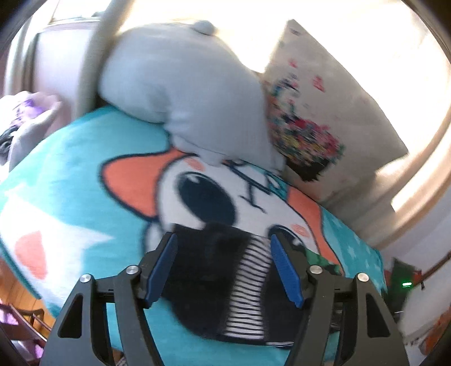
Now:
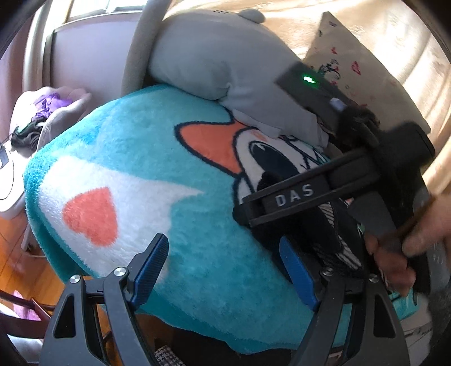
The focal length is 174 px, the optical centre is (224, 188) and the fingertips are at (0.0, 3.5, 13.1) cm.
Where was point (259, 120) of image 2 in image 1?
[200, 145]
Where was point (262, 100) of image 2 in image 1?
[201, 125]
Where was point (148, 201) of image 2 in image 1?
[67, 245]
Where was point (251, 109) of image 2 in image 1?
[190, 134]
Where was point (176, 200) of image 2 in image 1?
[88, 245]
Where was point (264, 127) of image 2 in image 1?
[204, 153]
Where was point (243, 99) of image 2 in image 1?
[182, 124]
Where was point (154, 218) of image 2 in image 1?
[71, 261]
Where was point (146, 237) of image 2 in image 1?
[65, 277]
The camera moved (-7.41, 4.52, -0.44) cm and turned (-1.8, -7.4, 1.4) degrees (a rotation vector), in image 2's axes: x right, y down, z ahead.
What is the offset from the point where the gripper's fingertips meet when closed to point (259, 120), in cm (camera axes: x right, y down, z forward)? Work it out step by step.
In image 1: (200, 145)
Lens distortion: too large to triangulate
Depth by eye ≈ 31.0 cm
Right of the camera ≈ 6.8 cm
Down from the camera ≈ -13.2 cm
Offset = (right, down, depth) - fingertips = (6.8, -13.2, 31.0) - (0.0, 3.5, 13.1) = (6.8, -16.7, 17.9) cm
Is that point where the fingertips would close? no
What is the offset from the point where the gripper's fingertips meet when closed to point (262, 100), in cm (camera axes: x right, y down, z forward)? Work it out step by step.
In image 1: (201, 125)
Lens distortion: too large to triangulate
Depth by eye ≈ 27.8 cm
Right of the camera ≈ 6.8 cm
Down from the camera ≈ -15.9 cm
Offset = (right, down, depth) - fingertips = (6.8, -15.9, 27.8) - (0.0, 3.5, 13.1) = (6.8, -19.4, 14.7) cm
Is that point where the fingertips would close? no
